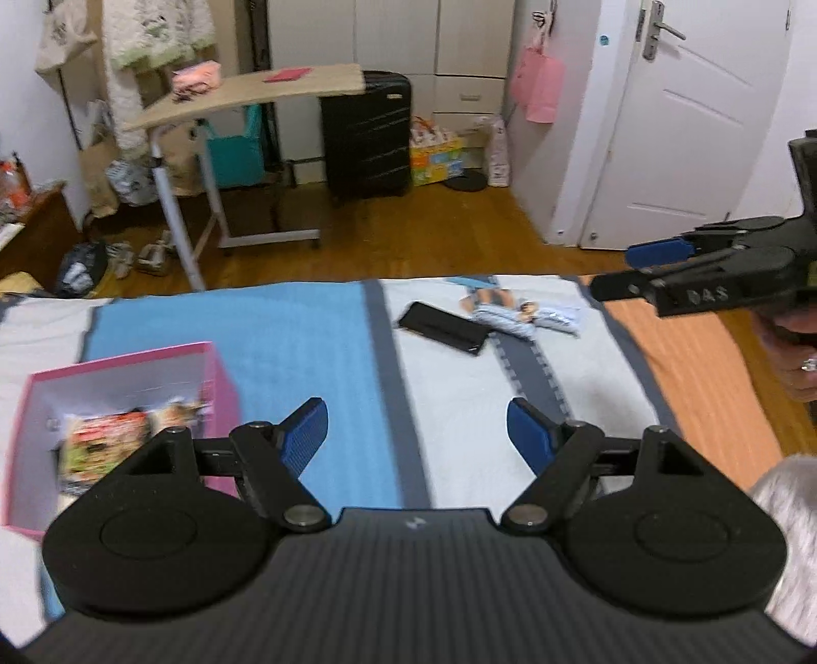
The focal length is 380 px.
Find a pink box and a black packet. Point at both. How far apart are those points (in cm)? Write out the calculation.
Pink box: pixel (153, 357), depth ≈ 34.0 cm
Black packet: pixel (443, 326), depth ≈ 50.6 cm
Offset in the image plane ≈ 32.2 cm
Depth offset = 50.6 − 34.0 = 16.6 cm
Distance = √(offset in the image plane² + depth offset²) = √(32.2² + 16.6²) = 36.2 cm
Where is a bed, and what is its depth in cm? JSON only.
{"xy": [286, 326], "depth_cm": 50.9}
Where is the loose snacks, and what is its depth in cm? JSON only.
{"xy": [521, 308], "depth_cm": 53.4}
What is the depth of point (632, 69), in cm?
88.3
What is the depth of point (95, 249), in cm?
82.0
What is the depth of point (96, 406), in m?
0.354
